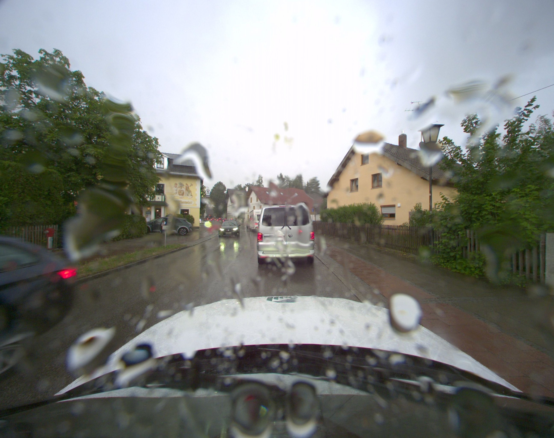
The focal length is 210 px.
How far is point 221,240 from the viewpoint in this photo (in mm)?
15207

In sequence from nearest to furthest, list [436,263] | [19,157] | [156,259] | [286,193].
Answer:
[436,263]
[156,259]
[19,157]
[286,193]

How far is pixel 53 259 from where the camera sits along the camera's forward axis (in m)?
2.57

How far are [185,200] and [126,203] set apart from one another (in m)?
14.7

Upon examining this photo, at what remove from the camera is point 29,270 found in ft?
7.54

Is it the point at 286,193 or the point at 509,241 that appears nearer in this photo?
the point at 509,241

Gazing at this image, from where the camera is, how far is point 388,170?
638 inches

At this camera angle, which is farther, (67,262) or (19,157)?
(19,157)

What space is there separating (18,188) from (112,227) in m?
5.02

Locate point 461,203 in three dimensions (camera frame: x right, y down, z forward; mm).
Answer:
(4821, -365, 5538)

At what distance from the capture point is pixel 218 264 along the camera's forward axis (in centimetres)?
691

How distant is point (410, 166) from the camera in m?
14.0

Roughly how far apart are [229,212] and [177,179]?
5413cm

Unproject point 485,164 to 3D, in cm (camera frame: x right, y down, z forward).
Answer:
(486, -124, 492)

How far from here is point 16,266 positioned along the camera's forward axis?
219 centimetres

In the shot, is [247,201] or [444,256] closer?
[444,256]

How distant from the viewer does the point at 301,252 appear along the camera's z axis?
633 centimetres

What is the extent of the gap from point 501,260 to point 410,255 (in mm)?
3016

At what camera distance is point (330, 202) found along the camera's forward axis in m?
22.7

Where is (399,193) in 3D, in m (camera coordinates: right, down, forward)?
(8.78, -1.75, 15.33)

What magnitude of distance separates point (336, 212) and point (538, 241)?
11.3 meters

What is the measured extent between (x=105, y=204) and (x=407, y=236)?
17966mm

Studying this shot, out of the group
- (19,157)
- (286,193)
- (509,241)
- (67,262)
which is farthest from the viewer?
(286,193)
